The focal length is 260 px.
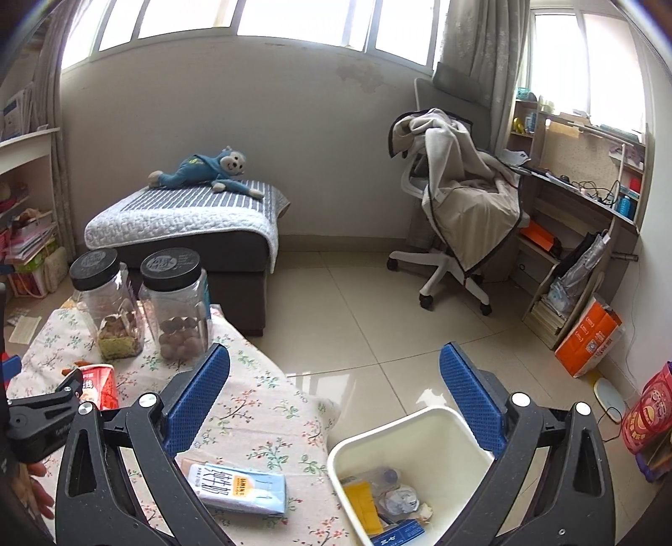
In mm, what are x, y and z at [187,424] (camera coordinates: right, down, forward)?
(-51, 51, 68)

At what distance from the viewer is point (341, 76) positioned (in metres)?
0.921

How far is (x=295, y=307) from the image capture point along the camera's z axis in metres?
0.922

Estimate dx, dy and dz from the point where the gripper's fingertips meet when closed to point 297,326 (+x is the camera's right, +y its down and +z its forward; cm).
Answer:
(-12.7, 13.3, 70.9)

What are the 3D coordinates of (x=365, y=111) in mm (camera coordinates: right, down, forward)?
(137, -764, 1038)

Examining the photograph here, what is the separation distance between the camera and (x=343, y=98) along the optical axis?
3.213 ft

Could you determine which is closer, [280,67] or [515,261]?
[280,67]

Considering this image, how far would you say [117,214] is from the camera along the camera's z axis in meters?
0.499

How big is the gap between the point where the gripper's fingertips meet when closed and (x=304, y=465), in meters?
0.228

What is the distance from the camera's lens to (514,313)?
109.7 cm

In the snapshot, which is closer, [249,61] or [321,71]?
[249,61]

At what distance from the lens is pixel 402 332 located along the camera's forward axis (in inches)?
35.09

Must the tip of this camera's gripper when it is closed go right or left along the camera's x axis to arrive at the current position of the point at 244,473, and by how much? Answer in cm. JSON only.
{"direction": "left", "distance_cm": 9.9}

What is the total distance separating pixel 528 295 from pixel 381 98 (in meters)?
1.416

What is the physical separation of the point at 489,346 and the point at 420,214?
0.796 m

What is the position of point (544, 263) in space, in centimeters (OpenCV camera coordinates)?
(117.2, -6.7, 111.6)

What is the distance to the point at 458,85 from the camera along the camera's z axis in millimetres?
949

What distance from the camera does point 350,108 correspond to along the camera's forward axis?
39.86 inches

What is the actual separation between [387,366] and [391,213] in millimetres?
883

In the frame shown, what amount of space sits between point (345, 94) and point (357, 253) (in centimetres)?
81.6

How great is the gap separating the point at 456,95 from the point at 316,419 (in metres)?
1.440

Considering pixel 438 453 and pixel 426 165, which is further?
pixel 426 165

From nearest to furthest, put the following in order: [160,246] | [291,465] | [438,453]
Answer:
[291,465] → [438,453] → [160,246]

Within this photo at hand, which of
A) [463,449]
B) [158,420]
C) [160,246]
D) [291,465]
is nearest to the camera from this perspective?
[158,420]

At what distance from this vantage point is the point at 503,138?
1055mm

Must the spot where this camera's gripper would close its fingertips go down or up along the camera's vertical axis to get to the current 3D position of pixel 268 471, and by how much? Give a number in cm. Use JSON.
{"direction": "down", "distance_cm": 19.3}

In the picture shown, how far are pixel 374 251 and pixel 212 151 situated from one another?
98.7 cm
